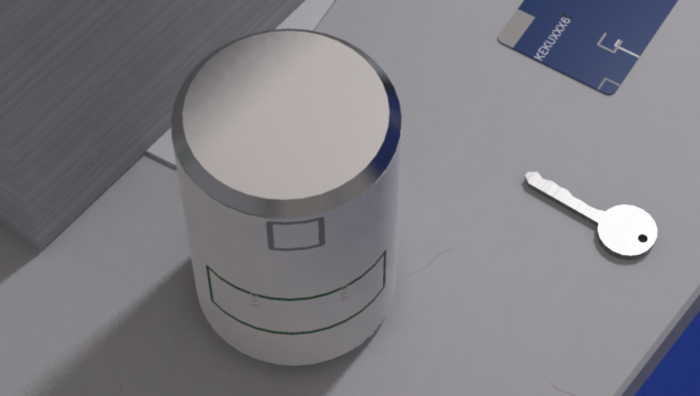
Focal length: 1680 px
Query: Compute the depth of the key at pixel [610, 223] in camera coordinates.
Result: 637 millimeters from the camera.
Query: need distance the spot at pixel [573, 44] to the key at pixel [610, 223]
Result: Around 89 millimeters.
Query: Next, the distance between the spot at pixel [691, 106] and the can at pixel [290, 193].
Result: Best guess: 220 millimeters.
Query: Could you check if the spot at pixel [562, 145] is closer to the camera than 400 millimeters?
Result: No
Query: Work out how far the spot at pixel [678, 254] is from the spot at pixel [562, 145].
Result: Just about 64 millimeters.
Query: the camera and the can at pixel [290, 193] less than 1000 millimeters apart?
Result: Yes
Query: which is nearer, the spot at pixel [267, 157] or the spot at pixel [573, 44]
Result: The spot at pixel [267, 157], by the look of it.
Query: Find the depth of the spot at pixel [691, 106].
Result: The camera is 671 millimeters from the spot at pixel [691, 106].
